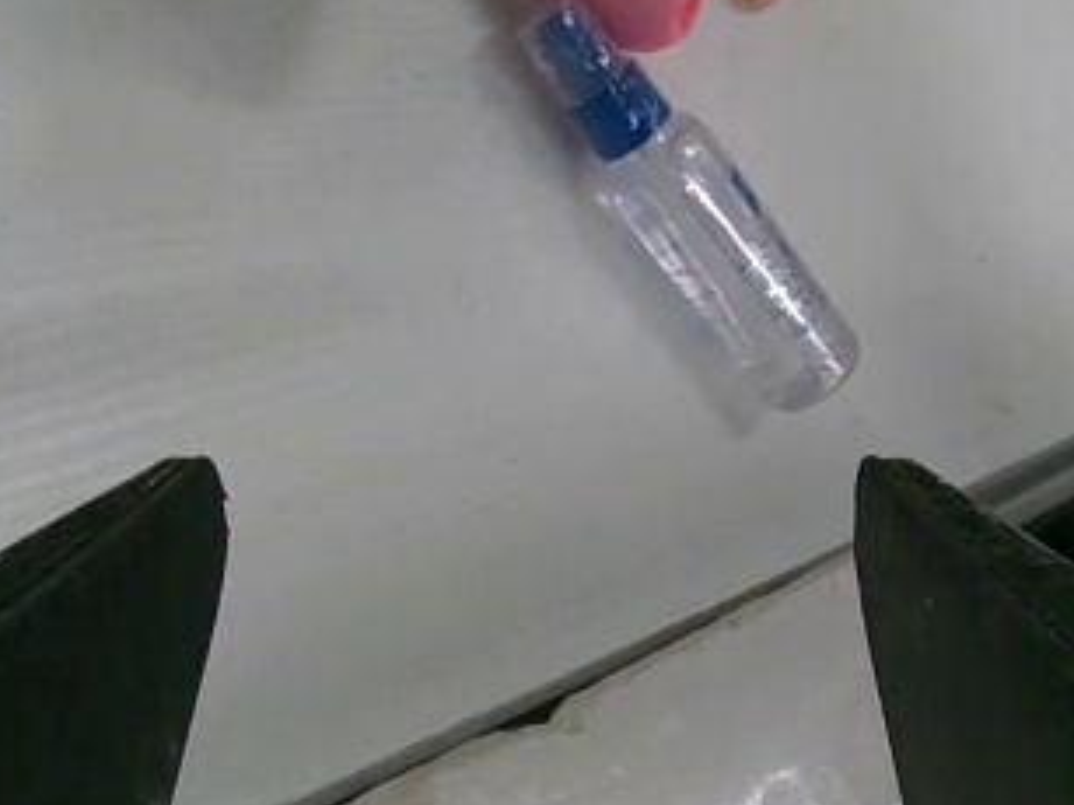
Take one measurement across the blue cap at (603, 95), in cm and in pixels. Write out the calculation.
True span: about 4.2 cm
Edges: (537, 18), (647, 146)
Apparent span = sqrt((647 - 537)^2 + (146 - 18)^2) = 169 px
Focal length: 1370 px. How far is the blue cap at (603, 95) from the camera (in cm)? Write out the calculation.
Distance = focal length * true span / apparent span = 1370 * 4.2 / 169 = 34.0 cm
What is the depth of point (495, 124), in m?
0.352
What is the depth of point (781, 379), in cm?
38.2
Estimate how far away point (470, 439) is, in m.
0.334
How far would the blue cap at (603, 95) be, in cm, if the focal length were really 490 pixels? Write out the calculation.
Distance = focal length * true span / apparent span = 490 * 4.2 / 169 = 12.2 cm
